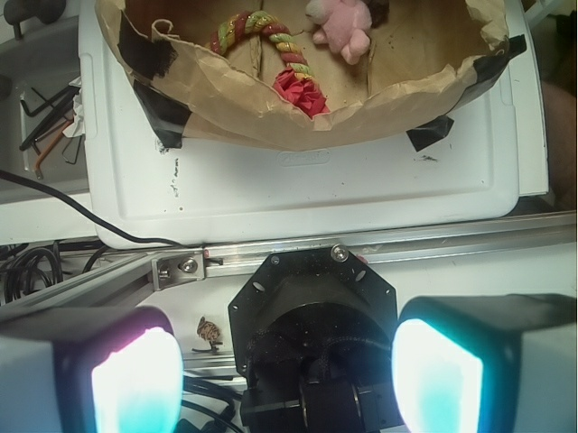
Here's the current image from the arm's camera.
- depth at the red paper at pixel 303,90: 24.4 cm
- the spot at pixel 163,161 distance from lens: 27.5 cm
- measured depth of the white tray at pixel 297,189: 27.4 cm
